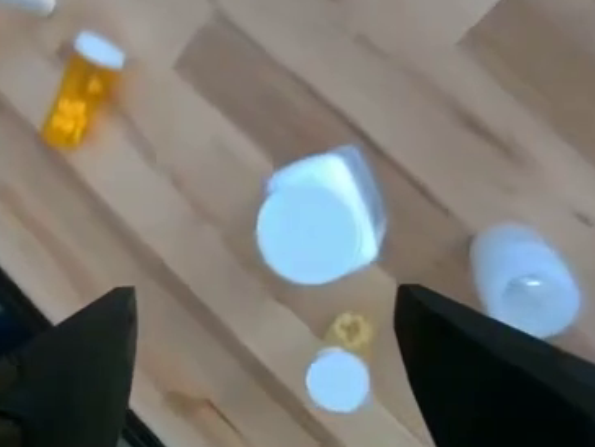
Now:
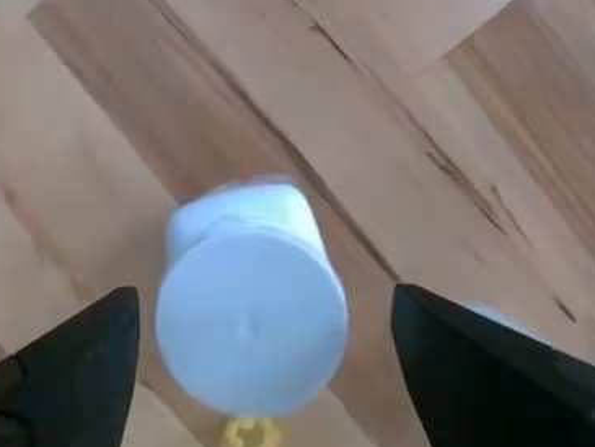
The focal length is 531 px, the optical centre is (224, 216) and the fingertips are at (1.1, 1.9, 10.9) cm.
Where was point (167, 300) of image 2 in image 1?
[262, 229]
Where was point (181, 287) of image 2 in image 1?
[270, 220]
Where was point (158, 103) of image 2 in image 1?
[259, 108]
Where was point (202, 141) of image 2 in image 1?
[291, 128]
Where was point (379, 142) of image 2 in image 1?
[415, 110]
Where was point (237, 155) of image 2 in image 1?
[315, 134]
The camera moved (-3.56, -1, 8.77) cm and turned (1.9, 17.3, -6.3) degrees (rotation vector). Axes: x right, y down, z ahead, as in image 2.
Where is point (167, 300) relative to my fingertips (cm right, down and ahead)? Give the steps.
Match in image 1: (262, 229)
Lens distortion: small
With the camera's turn undone = (262, 229) rotated by (-1.9, -17.3, 6.3) degrees = (97, 242)
Shift in x = 97 - 167 = -70 px
Pixels from centre = 97 - 224 = -127 px
Depth = (focal length * move right - pixels from centre * move ahead) / shift = (531 * (-3.56) - (-127) * 8.77) / (-70) = (-1890.36 - (-1113.79)) / (-70) = -776.57 / (-70) = 11.1 cm
Right of the camera = (x - centre x) * depth / focal length = (167 - 224) * 11.1 / 531 = -1.2 cm
Down from the camera = (y - centre y) * depth / focal length = (300 - 216) * 11.1 / 531 = 1.8 cm
From the fingertips = (right, down, depth) - fingertips = (-1.2, 1.8, 11.1) - (1.1, 1.9, 10.9) = (-2.3, -0.1, 0.2) cm
Between the fingers? maybe
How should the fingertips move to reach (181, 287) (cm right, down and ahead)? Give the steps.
Match in image 1: (270, 220)
Lens distortion: small
With the camera's turn undone = (270, 220) rotated by (-1.9, -17.3, 6.3) degrees = (106, 234)
Shift in x = 106 - 181 = -75 px
Pixels from centre = 106 - 224 = -118 px
Depth = (focal length * move right - pixels from centre * move ahead) / shift = (531 * (-3.56) - (-118) * 8.77) / (-75) = (-1890.36 - (-1034.86)) / (-75) = -855.5 / (-75) = 11.4 cm
Right of the camera = (x - centre x) * depth / focal length = (181 - 224) * 11.4 / 531 = -0.9 cm
Down from the camera = (y - centre y) * depth / focal length = (287 - 216) * 11.4 / 531 = 1.5 cm
From the fingertips = (right, down, depth) - fingertips = (-0.9, 1.5, 11.4) - (1.1, 1.9, 10.9) = (-2.0, -0.4, 0.5) cm
Between the fingers? maybe
